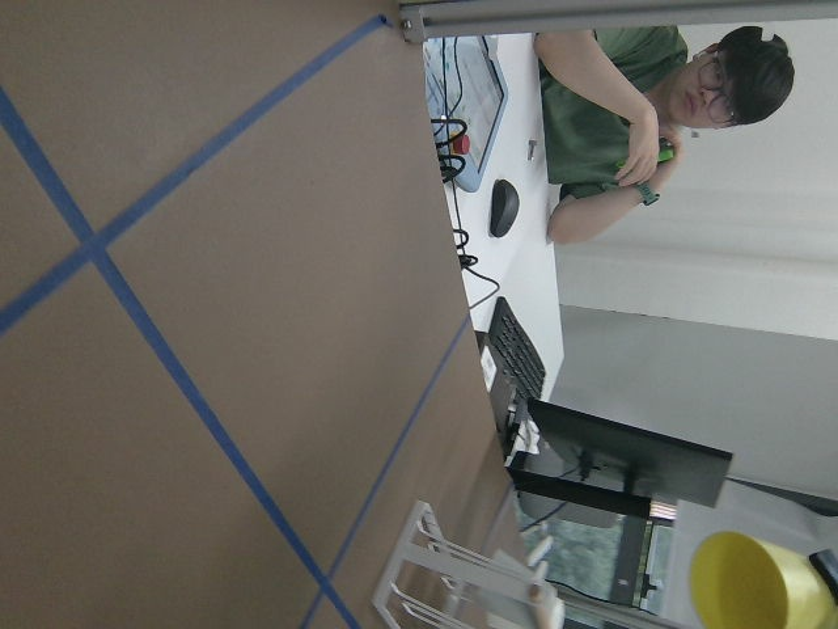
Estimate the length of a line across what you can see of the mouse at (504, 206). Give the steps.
Real span ~ 10.5 cm
Endpoints: (502, 237), (506, 180)
Span in the image = sqrt((506 - 502)**2 + (237 - 180)**2) = 57 px
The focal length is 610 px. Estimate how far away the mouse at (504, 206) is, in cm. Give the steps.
Distance = focal length * real span / span in the image = 610 * 10.5 / 57 = 112.4 cm
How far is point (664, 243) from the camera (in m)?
2.54
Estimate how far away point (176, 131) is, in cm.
37.0
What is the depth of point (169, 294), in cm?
38.2
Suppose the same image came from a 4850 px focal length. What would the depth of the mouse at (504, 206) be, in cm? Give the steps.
Distance = focal length * real span / span in the image = 4850 * 10.5 / 57 = 893.4 cm
